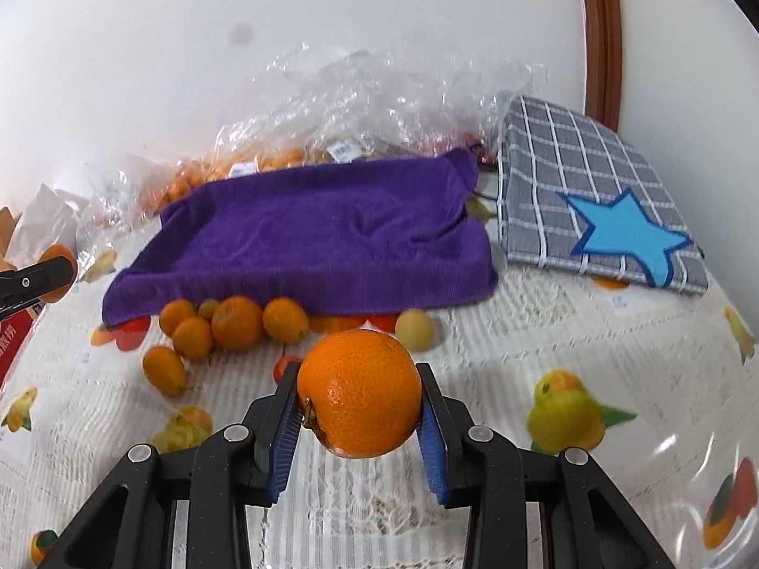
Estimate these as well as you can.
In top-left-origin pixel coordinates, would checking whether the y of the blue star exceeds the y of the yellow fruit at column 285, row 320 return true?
no
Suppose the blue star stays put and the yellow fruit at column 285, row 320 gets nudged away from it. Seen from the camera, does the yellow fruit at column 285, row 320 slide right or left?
left
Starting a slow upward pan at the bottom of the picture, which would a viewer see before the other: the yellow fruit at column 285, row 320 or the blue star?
the yellow fruit
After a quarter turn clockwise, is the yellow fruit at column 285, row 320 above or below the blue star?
above
